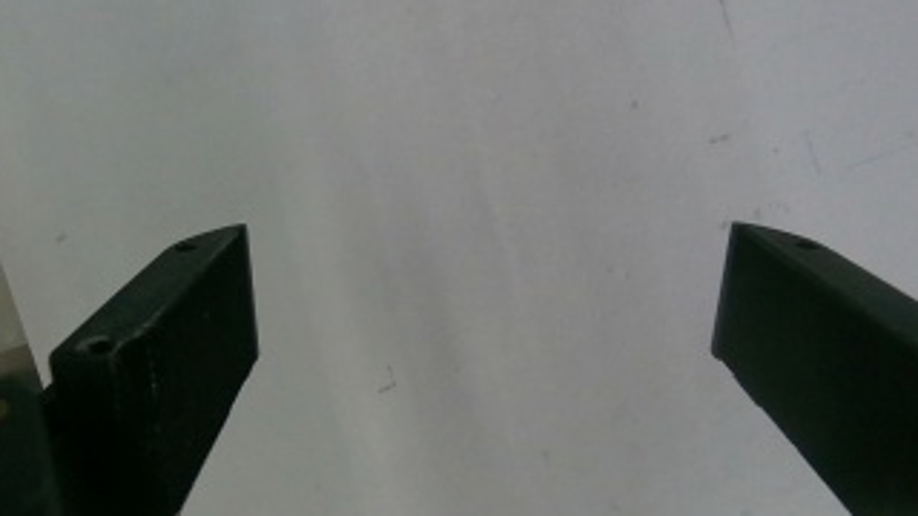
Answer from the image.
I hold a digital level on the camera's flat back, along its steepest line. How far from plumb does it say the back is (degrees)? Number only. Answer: 85
